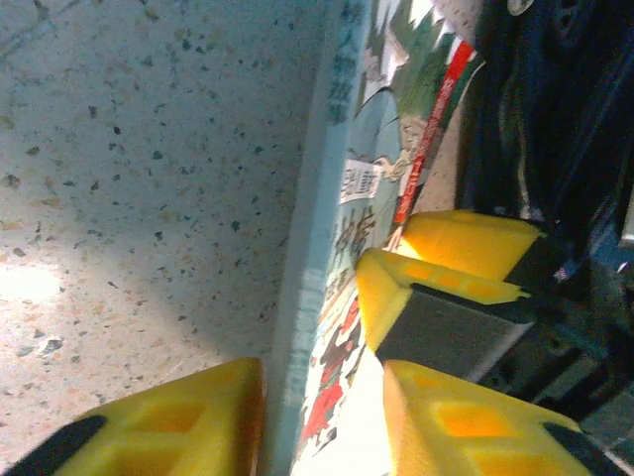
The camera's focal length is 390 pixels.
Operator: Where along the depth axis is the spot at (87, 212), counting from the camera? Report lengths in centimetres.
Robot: 10.9 cm.
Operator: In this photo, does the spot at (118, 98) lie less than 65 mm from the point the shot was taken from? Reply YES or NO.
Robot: NO
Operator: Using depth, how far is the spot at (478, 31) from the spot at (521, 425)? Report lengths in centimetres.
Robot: Approximately 18.2 cm.
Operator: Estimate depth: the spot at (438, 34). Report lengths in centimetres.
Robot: It's 15.9 cm away.
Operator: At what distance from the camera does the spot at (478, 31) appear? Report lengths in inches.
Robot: I'd say 7.2 in.
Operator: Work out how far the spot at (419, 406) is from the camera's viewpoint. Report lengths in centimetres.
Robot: It's roughly 6.8 cm from the lens.
